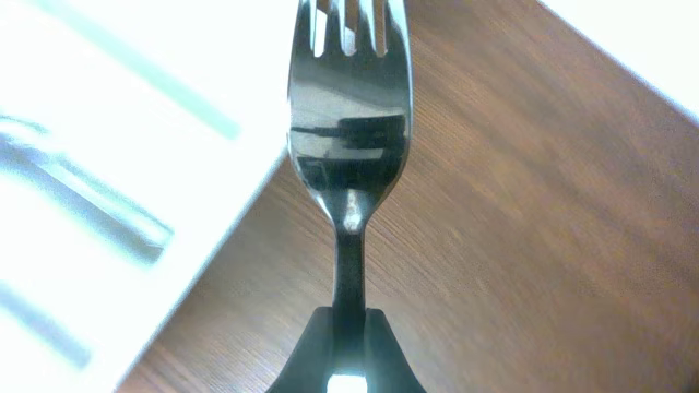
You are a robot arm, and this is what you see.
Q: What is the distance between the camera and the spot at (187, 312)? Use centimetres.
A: 27.1 centimetres.
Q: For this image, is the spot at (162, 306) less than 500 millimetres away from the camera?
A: Yes.
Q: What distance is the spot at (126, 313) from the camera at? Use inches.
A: 10.7 inches.
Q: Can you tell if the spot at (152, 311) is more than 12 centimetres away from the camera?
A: Yes.
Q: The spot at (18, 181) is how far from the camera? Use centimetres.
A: 27.6 centimetres.
